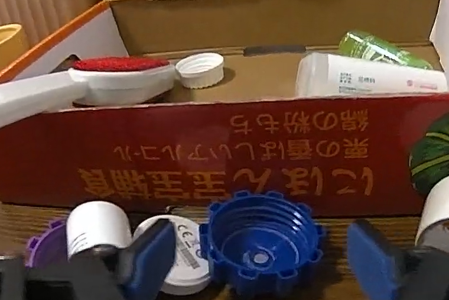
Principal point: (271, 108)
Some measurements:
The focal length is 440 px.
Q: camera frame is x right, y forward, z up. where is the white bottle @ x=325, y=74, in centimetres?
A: (2.7, 18.6, 2.1)
